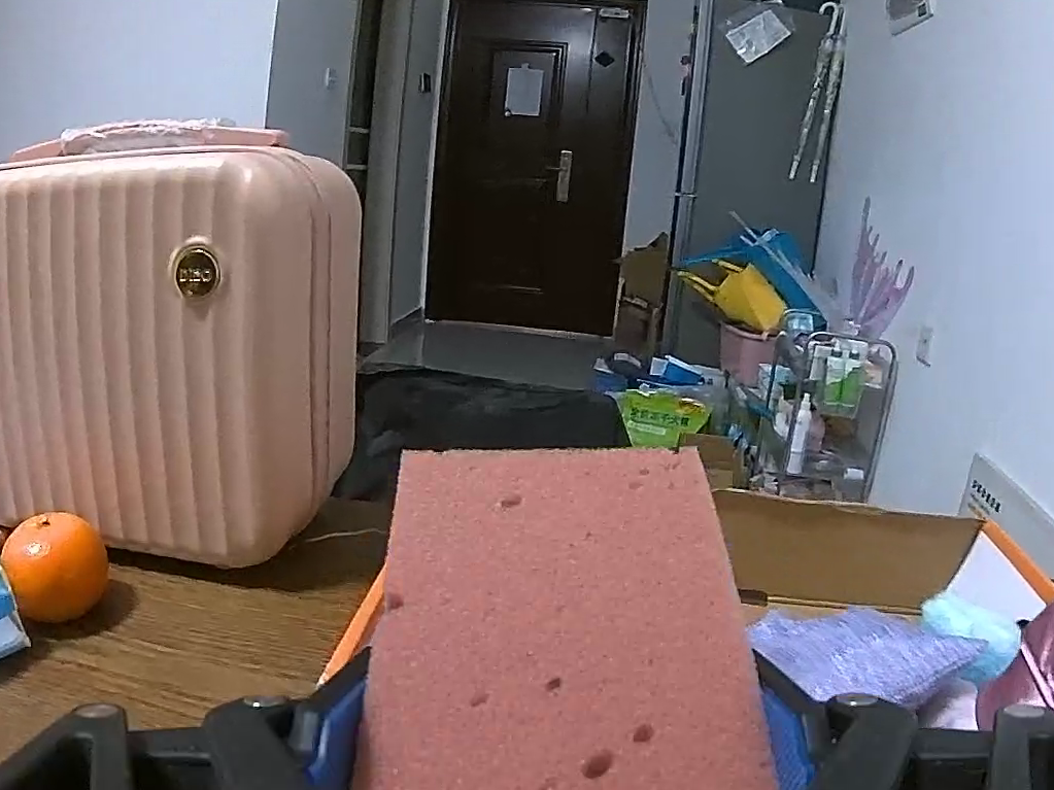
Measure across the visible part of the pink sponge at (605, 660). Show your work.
Real size: about 6.6 cm
Opposite edges: (369, 666), (753, 657)
Size in pixels = sqrt((753 - 369)^2 + (666 - 657)^2) = 384 px
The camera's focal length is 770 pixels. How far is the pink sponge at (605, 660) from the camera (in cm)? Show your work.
Distance from the camera = focal length * real size / size in pixels = 770 * 6.6 / 384 = 13.2 cm
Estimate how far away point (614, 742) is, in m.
0.116
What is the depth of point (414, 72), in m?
3.748
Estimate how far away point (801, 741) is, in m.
0.105
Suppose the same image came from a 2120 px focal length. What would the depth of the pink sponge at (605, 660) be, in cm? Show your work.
Distance from the camera = focal length * real size / size in pixels = 2120 * 6.6 / 384 = 36.4 cm
